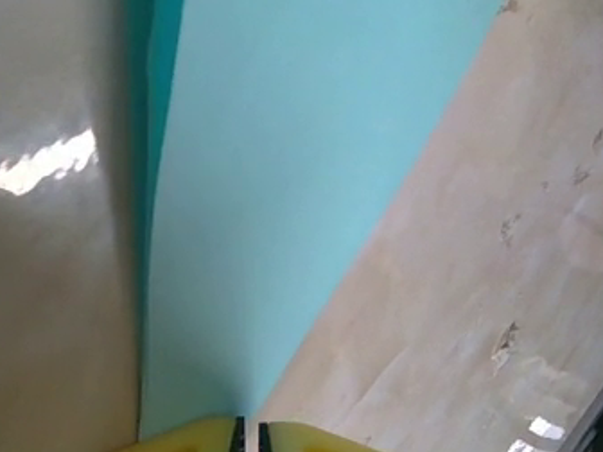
range to the paper seen at (311, 81): 80 mm
point (158, 133) camera distance: 67 mm
dist the paper seen at (311, 81) to point (29, 336): 41 mm
